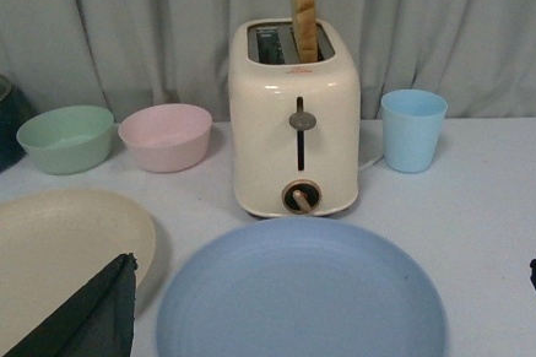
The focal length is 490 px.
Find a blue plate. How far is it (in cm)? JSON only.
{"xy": [299, 326], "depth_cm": 39.9}
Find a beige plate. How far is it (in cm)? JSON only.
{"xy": [6, 270], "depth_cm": 46.4}
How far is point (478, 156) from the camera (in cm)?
62.6
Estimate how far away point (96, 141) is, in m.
0.61
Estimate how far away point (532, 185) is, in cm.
56.9
